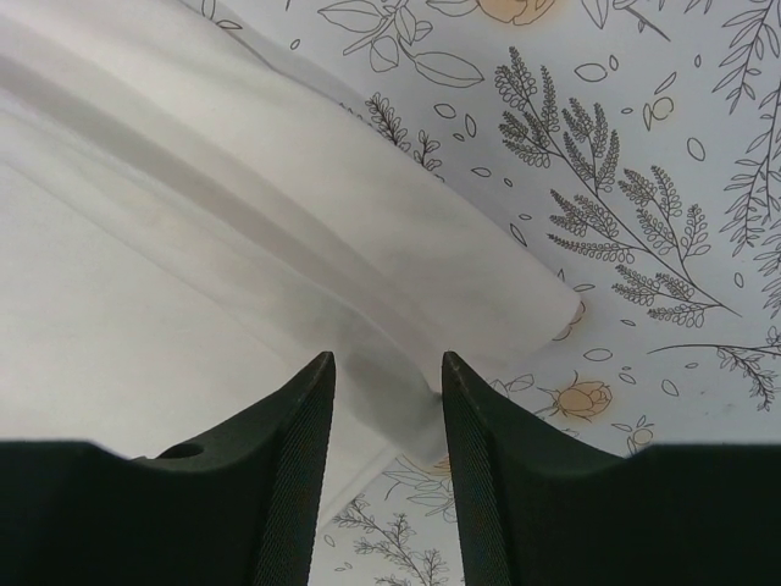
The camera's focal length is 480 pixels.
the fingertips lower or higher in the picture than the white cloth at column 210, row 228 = lower
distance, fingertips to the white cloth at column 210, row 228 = 0.076 m
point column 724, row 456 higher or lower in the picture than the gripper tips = lower
